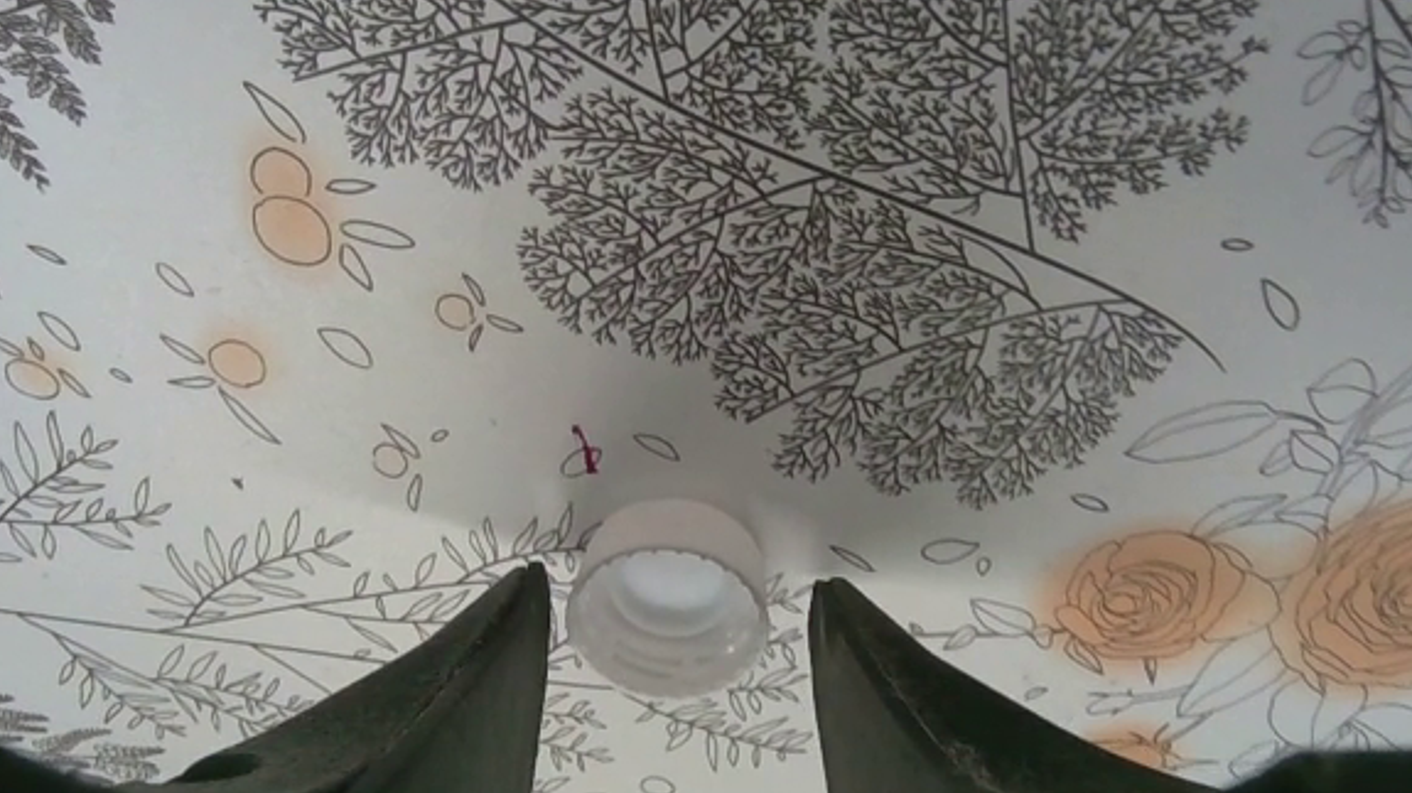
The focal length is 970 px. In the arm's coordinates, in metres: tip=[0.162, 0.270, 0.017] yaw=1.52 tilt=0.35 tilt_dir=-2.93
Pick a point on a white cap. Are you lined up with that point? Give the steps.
White cap: pixel (671, 595)
Going straight down, the gripper lands at: (679, 589)
Error right in the image ≈ -0.001 m
Error up in the image ≈ -0.002 m
Image right, in the arm's axes = (cos(yaw), sin(yaw)) = (cos(1.52), sin(1.52)) = (0.051, 0.999)
Image up, in the arm's axes = (-sin(yaw), cos(yaw)) = (-0.999, 0.051)
Move = error right * image right + error up * image up = -0.001 * (0.051, 0.999) + (-0.002) * (-0.999, 0.051) = (0.002, -0.001) m
New position = tip + move = (0.162, 0.270) + (0.002, -0.001) = (0.164, 0.269) m
Distance to move = sqrt(0.002^2 + (-0.001)^2) = 0.002 m
Lined up (within 0.02 m)? 0.002 < 0.02, so yes
